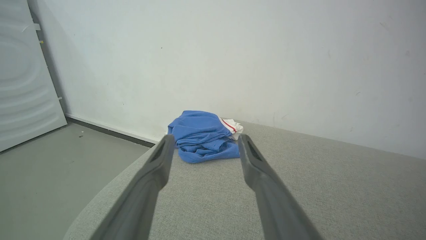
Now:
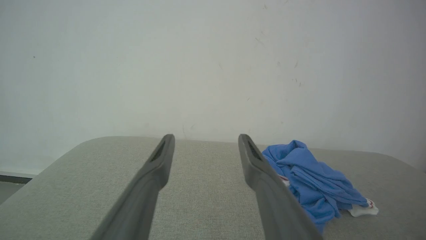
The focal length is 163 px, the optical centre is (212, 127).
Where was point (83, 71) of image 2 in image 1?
[195, 60]
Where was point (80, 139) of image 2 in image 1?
hidden
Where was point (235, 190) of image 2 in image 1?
[342, 181]
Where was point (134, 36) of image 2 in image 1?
[241, 26]
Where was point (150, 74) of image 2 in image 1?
[250, 62]
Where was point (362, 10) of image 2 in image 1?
out of view
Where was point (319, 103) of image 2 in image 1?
out of view
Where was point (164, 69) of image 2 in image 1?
[264, 57]
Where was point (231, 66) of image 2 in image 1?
[340, 53]
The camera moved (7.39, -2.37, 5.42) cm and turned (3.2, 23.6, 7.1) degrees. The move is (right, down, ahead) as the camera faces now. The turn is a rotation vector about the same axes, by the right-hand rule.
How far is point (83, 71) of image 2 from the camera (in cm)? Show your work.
Same point in image 1: (195, 60)
Lens distortion: too large to triangulate
Depth by eye ~ 54.8 cm
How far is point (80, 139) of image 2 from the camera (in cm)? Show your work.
Same point in image 1: hidden, so can't triangulate
Depth by eye ~ 65.4 cm
